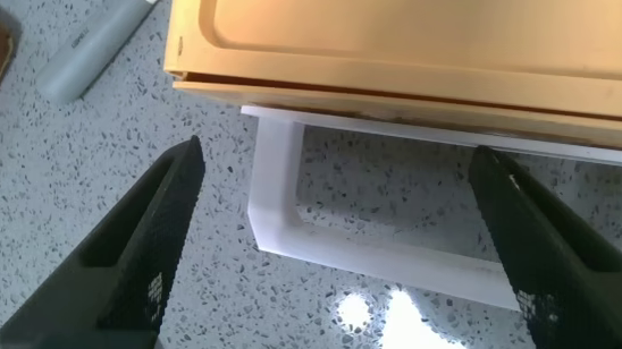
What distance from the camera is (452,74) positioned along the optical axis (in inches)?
3.55

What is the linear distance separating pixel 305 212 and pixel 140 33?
14.0 centimetres

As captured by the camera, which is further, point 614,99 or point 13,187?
point 13,187

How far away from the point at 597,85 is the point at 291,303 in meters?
0.155

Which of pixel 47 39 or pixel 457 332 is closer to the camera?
pixel 457 332

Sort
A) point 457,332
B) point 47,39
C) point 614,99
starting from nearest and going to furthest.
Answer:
1. point 614,99
2. point 457,332
3. point 47,39

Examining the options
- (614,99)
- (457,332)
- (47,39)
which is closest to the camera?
(614,99)

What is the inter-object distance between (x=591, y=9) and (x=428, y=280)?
0.296 feet

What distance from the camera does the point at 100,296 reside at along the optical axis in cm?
6.5

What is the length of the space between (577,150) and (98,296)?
0.413ft

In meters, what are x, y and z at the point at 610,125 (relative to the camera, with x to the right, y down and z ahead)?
(0.068, -0.011, 0.083)

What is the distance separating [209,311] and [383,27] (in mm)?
172

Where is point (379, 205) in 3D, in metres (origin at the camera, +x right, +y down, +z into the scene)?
(0.032, 0.015, 0.174)

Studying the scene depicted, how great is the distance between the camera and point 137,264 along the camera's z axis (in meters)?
0.074

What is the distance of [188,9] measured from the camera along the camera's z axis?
11.1cm

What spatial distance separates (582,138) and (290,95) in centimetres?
8.1

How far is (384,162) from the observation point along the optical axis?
0.566 feet

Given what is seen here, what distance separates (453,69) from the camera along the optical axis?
0.090 meters

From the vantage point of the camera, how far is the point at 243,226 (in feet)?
0.637

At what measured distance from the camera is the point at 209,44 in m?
0.108

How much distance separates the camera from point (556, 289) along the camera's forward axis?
0.254ft

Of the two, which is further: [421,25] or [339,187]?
[339,187]

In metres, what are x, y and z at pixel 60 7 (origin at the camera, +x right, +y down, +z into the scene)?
(-0.155, -0.104, 0.225)
